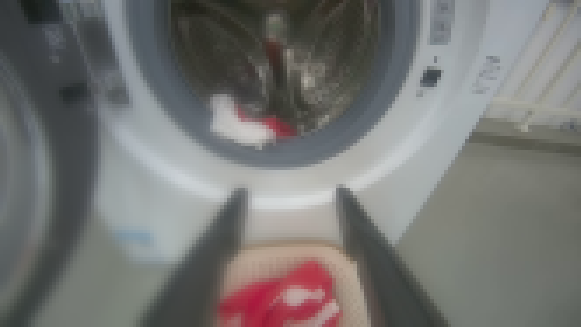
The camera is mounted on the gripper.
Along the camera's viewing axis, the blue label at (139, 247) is 17.7 inches out.
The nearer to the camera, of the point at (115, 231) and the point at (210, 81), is the point at (210, 81).
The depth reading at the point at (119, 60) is 9.9 inches.
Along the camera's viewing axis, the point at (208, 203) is 14.8 inches out.
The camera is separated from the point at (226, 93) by 14.9 inches.
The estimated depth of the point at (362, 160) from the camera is 14.1 inches.
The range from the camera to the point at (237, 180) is 14.7 inches.
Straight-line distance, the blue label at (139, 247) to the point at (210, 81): 14.5 inches.
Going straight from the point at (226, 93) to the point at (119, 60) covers 6.2 inches.
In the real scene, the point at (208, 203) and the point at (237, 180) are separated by 2.5 inches, point to point.
